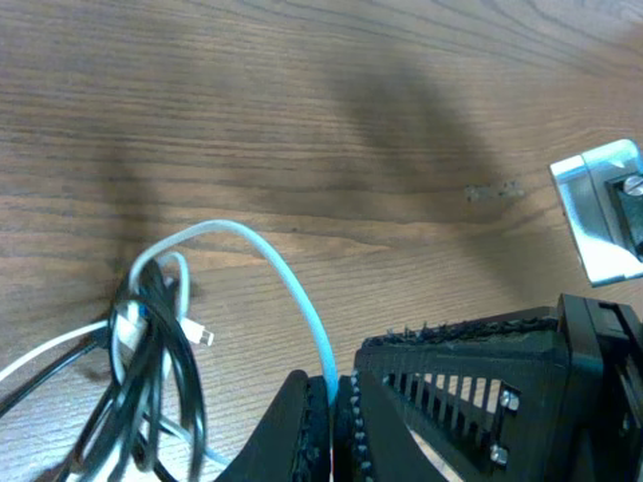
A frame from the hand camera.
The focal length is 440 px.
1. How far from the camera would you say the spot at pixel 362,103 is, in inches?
From the viewpoint of this photo, the spot at pixel 362,103 is 14.8 inches away.
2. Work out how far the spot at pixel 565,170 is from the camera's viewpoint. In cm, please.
From where the picture was taken, the spot at pixel 565,170 is about 12.9 centimetres away.
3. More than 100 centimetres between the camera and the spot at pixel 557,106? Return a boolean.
false
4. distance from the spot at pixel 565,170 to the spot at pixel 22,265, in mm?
A straight line from the spot at pixel 565,170 to the spot at pixel 22,265 would be 276 millimetres long.
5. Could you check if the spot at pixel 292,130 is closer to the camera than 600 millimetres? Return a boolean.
true
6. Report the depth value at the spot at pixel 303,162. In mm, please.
Along the camera's viewing axis, the spot at pixel 303,162 is 342 millimetres out.
